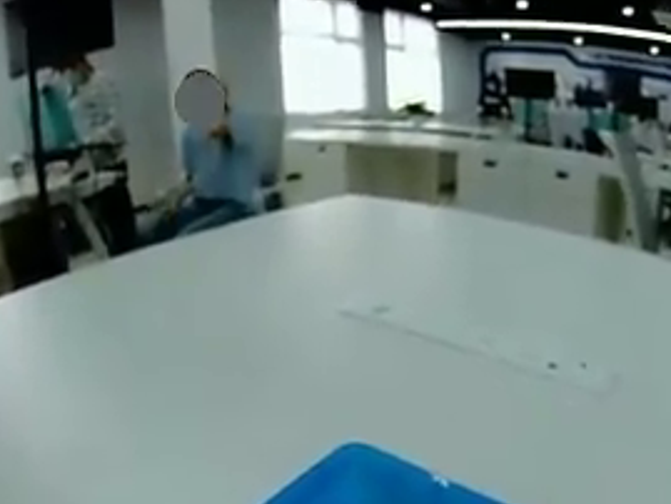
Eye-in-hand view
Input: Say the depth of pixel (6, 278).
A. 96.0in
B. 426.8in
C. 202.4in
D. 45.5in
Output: A
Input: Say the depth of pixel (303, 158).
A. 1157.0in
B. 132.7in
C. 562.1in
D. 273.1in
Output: B
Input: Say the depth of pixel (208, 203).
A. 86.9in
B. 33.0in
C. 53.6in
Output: A
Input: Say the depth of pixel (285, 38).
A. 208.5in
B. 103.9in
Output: A
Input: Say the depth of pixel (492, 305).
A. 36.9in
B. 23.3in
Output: B
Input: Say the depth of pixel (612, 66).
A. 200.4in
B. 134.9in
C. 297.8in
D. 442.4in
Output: A
